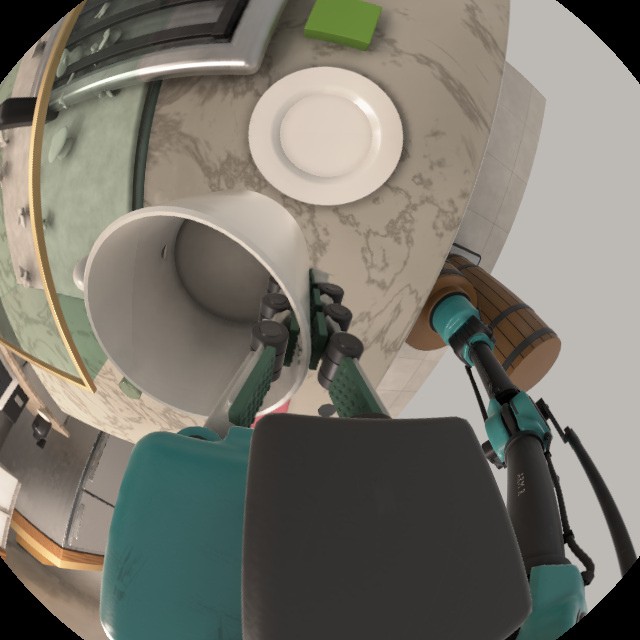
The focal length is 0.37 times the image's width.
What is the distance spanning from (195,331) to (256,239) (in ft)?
0.395

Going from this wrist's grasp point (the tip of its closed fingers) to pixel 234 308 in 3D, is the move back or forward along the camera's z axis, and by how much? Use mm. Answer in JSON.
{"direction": "forward", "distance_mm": 32}

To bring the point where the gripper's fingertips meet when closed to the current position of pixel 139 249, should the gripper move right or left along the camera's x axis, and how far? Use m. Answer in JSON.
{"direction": "left", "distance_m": 0.089}

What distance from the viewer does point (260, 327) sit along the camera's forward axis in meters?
0.090

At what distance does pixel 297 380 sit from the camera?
97 mm

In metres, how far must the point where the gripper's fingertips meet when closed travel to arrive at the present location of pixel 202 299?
0.087

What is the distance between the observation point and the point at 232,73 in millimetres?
211

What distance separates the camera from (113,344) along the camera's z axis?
9.4cm

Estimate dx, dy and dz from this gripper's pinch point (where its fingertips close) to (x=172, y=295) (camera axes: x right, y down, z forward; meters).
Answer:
(-0.098, -0.001, 0.005)

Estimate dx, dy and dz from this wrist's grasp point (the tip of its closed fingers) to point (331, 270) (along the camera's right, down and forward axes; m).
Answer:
(0.034, -0.082, 0.324)

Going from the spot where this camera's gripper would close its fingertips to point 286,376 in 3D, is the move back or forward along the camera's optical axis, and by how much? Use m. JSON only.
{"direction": "back", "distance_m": 0.035}

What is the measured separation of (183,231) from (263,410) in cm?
13.2

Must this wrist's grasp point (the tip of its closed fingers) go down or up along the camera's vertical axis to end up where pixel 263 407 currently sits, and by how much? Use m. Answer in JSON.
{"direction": "down", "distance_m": 0.060}

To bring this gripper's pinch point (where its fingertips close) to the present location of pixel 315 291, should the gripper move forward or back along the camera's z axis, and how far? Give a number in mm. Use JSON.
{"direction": "back", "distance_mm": 18}

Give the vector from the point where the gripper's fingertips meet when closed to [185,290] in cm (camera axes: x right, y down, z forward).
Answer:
(-9.6, -0.7, 2.1)

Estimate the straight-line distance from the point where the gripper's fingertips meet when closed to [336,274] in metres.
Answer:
0.341

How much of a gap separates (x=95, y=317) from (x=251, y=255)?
0.108m

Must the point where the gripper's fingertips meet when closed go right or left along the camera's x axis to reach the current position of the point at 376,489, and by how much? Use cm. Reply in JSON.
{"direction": "right", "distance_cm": 1.6}

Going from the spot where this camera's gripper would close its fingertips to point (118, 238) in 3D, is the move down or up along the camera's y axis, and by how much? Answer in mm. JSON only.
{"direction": "up", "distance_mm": 17}

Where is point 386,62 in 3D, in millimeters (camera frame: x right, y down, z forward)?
(117, -454, 233)
